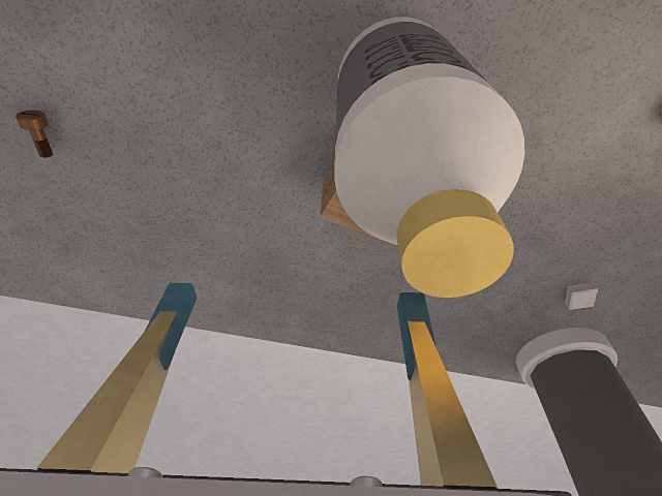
**Question:** How far is the bottle near (426, 156) from me, looking through this camera?
**Answer:** 4.4 inches

**Question:** How far is the surface at (418, 92) from me, looking through this camera?
**Answer:** 4.7 inches

**Question:** How far is the surface at (651, 417) from me, looking through this camera?
**Answer:** 82.1 inches

**Question:** How far is the bolt near (36, 129) from me, looking through this camera?
**Answer:** 9.3 inches

**Question:** How far is the block near (580, 296) from me, looking through this camera?
**Answer:** 12.8 inches

